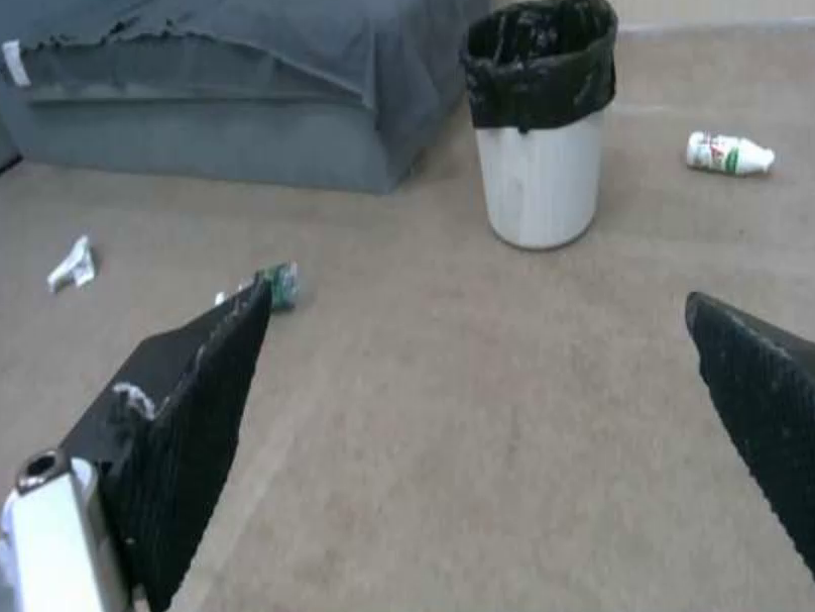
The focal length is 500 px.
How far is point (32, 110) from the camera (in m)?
1.508
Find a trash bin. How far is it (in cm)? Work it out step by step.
Pixel: (540, 123)
Edge pixels: (476, 135), (602, 113)
Size in pixels = sqrt((602 - 476)^2 + (135 - 113)^2) = 128 px
True size ≈ 19.7 cm
Distance = focal length * true size / size in pixels = 500 * 19.7 / 128 = 77.0 cm
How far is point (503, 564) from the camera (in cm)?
54.8
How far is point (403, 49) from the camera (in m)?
0.930
